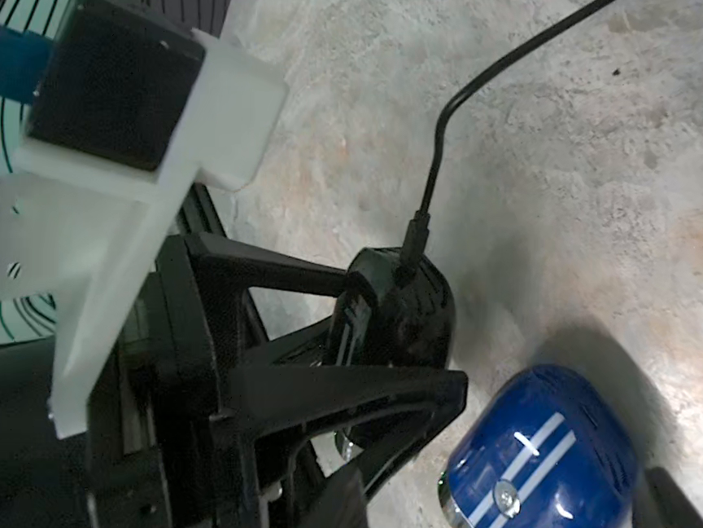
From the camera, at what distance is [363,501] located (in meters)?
0.112

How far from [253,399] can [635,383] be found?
11.5 cm

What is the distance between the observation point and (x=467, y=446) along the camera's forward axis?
0.197 meters

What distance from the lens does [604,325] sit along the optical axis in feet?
0.576

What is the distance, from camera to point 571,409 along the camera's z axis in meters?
0.168

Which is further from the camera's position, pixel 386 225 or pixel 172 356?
pixel 386 225

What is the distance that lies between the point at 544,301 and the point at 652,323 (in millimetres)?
44

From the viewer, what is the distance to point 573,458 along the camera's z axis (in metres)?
0.163

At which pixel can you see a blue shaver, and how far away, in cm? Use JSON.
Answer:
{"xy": [539, 482], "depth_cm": 16.9}

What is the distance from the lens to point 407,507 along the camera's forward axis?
277 millimetres

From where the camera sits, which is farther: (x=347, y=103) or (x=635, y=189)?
(x=347, y=103)

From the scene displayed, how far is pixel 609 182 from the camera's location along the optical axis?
16.8 centimetres

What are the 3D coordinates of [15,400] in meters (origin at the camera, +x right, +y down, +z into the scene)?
(-0.077, 0.029, 0.161)

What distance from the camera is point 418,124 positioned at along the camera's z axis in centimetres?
25.3

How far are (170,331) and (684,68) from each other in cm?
16.2

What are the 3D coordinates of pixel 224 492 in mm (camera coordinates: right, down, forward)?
(-28, 51, 154)

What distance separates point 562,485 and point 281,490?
8.2 cm

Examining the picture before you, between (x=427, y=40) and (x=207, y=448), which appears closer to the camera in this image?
(x=207, y=448)
